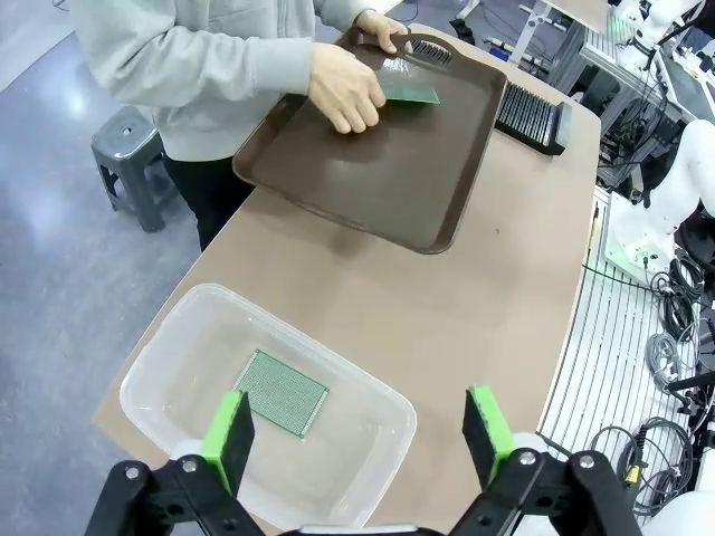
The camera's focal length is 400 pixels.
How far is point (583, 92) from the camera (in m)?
2.079
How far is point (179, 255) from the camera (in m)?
1.531
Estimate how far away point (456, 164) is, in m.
0.532
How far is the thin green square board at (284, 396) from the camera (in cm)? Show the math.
True size ≈ 11.9 cm
Edge pixels: (241, 372), (316, 414)
Apparent size = √((316 - 241)² + (414 - 372)²) = 86 px
Distance from the camera = focal length · true size / apparent size = 400 · 11.9 / 86 = 55.3 cm
